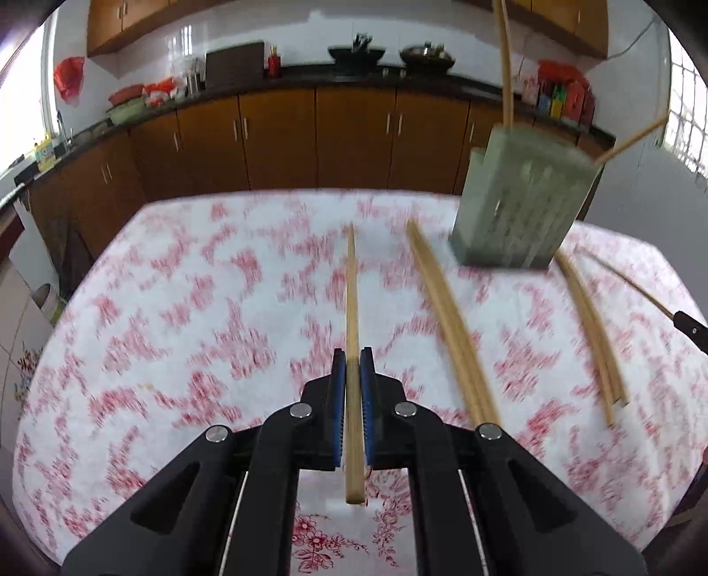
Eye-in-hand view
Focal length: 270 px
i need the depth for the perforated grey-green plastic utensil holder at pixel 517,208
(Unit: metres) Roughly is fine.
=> around 0.21 metres
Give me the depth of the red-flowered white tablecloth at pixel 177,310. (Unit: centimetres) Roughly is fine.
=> around 21 centimetres
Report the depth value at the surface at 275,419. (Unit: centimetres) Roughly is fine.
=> around 7 centimetres
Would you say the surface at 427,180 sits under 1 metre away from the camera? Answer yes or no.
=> no
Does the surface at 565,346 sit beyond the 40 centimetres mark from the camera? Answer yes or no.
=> no
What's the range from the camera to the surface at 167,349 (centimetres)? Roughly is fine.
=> around 18 centimetres
